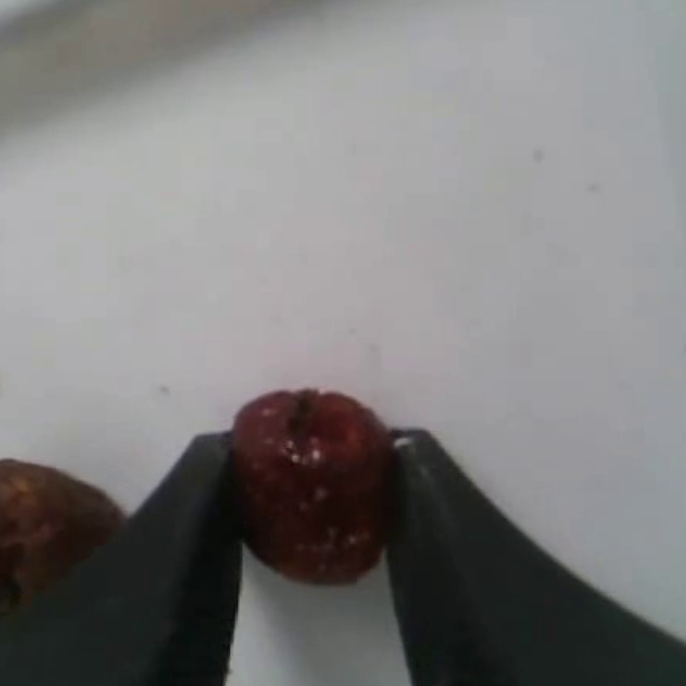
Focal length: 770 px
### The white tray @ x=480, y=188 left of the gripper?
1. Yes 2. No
2

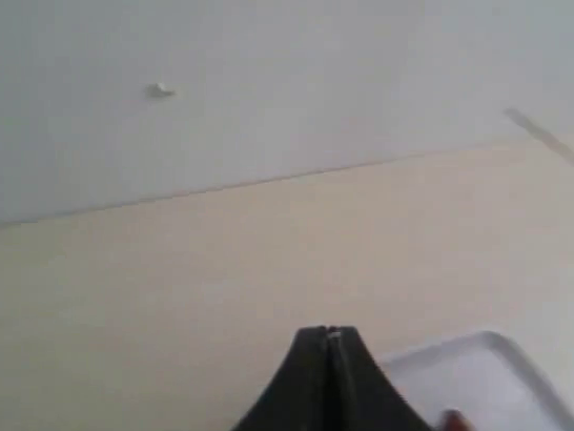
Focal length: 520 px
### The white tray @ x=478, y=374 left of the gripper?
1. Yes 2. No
2

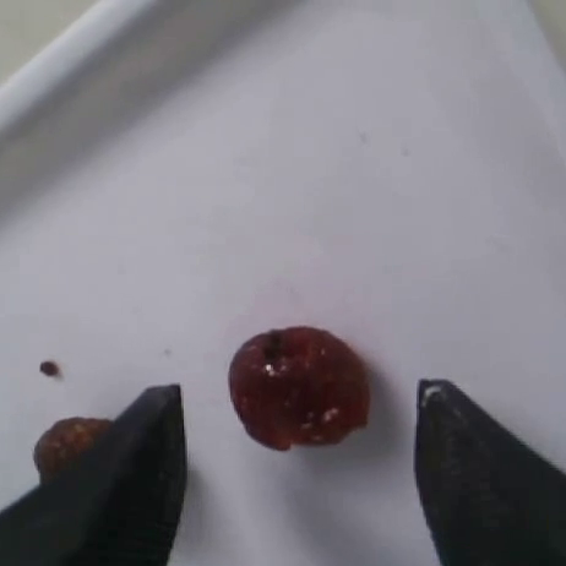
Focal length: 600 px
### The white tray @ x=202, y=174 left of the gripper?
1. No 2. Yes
2

